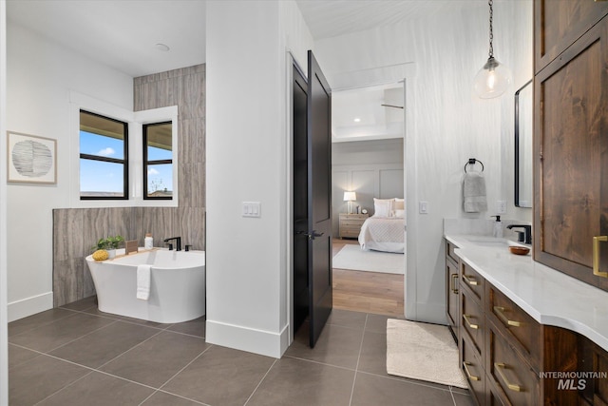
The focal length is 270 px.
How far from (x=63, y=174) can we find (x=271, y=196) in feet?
8.62

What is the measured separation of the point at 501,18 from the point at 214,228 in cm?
311

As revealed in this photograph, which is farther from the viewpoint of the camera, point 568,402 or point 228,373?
point 228,373

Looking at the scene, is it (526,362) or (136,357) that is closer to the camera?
(526,362)

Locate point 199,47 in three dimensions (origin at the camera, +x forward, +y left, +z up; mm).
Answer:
(3119, 1202, 1801)

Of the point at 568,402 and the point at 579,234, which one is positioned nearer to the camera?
the point at 568,402

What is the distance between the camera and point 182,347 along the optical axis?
7.07 feet

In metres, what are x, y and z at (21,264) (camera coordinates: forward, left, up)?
(2.65, 2.77, -0.61)

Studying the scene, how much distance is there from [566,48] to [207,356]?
273 cm

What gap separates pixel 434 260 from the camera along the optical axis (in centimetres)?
261

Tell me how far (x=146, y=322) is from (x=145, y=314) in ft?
0.30

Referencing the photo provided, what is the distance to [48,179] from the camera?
9.36 ft

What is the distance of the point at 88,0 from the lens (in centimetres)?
237

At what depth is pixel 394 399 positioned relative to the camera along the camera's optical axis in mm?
1586

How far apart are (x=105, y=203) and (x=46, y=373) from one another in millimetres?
2182

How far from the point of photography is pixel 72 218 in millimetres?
3078

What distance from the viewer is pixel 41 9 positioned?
2457 mm

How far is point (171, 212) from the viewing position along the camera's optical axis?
3.68 meters

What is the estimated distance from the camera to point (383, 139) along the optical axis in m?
7.65

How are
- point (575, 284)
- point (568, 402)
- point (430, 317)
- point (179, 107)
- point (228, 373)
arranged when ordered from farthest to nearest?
point (179, 107) > point (430, 317) > point (228, 373) > point (575, 284) > point (568, 402)

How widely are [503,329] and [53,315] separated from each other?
3758 mm

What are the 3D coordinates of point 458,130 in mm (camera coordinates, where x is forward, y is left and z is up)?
(2521, -1442, 675)

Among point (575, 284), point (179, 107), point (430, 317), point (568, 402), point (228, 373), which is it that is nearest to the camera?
point (568, 402)
